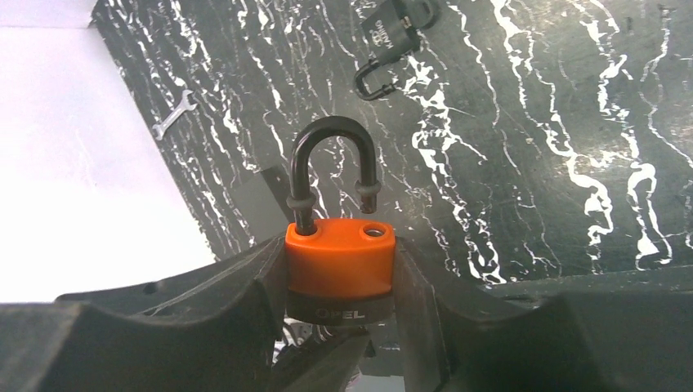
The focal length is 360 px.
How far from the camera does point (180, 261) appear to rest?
806mm

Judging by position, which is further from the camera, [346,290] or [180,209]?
[180,209]

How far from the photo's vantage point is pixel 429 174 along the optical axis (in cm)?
44.4

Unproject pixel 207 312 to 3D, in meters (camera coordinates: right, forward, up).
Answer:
(-0.029, 0.073, -0.023)

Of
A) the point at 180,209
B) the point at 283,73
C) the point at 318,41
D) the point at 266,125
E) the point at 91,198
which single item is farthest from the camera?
the point at 180,209

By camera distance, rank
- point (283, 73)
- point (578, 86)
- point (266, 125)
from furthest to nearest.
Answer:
point (266, 125) > point (283, 73) > point (578, 86)

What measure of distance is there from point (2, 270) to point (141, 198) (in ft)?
0.845

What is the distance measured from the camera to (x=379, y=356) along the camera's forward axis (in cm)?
61.1

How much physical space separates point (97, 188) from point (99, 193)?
0.012 meters

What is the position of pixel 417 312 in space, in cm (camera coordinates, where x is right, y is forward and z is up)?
(1.9, 9.5, -3.0)

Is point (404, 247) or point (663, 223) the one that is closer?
point (404, 247)

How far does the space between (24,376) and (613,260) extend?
0.456 metres

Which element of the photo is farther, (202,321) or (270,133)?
(270,133)

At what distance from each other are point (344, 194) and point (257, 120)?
7.57 inches

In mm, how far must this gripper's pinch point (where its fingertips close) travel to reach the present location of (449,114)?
306

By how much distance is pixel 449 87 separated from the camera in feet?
1.294

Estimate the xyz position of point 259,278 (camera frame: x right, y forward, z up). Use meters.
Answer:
(-0.024, 0.097, -0.022)

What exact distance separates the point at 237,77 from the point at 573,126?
0.471 m

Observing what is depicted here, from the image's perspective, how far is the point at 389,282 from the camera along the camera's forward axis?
136mm

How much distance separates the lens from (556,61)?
0.333 m

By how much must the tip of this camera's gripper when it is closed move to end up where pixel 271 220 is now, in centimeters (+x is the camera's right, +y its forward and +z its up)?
(-12.6, 45.4, -1.6)

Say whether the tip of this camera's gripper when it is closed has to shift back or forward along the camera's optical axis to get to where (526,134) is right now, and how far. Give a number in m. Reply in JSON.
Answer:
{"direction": "forward", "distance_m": 0.219}

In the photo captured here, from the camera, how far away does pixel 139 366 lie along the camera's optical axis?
4.5 cm

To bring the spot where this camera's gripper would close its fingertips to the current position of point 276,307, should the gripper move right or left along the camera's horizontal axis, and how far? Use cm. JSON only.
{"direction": "left", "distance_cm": 2.1}

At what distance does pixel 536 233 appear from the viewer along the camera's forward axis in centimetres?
39.8

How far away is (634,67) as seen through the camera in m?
0.305

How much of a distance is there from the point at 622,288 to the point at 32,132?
3.147 ft
